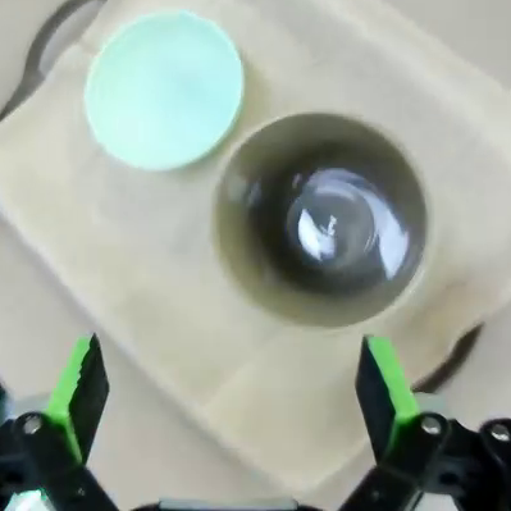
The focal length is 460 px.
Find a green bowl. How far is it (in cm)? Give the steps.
Pixel: (165, 89)
Edges: (105, 150), (223, 32)
Span in pixels = √((223 − 105)² + (150 − 32)²) = 167 px
Actual span ≈ 11.2 cm
Distance = focal length × actual span ÷ span in pixels = 460 × 11.2 ÷ 167 = 30.9 cm
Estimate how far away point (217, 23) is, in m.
0.342
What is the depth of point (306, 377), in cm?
32.1
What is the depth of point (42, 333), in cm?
39.0
